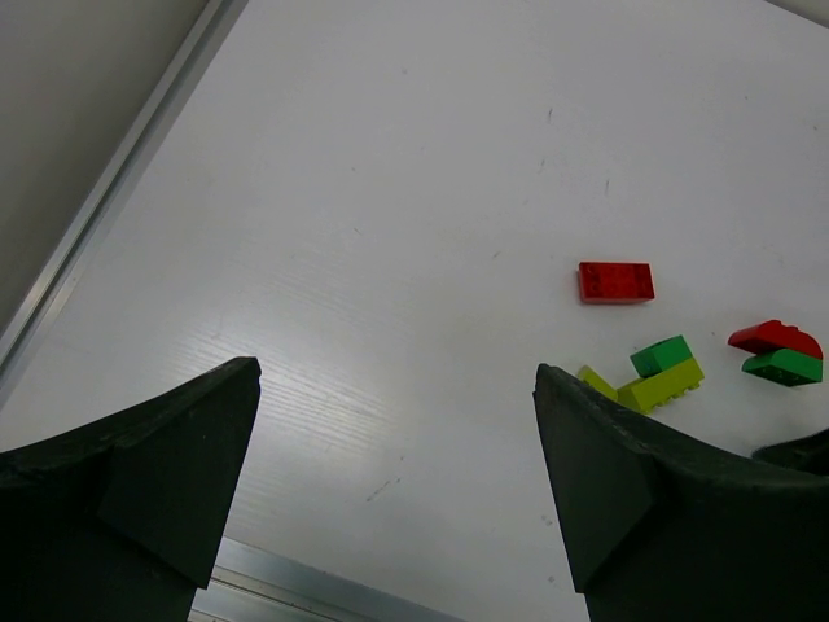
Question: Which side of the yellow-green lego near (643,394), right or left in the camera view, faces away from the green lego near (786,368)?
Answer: left

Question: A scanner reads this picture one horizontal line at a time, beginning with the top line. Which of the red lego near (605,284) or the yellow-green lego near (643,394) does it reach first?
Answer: the red lego

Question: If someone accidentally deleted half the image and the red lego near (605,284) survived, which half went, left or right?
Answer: left

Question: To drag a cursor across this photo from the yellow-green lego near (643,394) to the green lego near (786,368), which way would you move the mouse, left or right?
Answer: right

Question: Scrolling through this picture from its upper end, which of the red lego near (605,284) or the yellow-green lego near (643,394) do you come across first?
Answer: the red lego

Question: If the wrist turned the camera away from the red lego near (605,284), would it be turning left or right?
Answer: left

